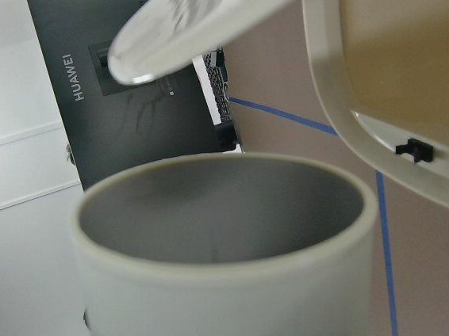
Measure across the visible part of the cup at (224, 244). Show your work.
Actual size ≈ 8.4 cm
Edge pixels: (73, 244), (371, 244)
Size in the image = 371 − 73 = 298 px
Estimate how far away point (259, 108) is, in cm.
63.7
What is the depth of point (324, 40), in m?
0.190
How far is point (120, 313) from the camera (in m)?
0.085
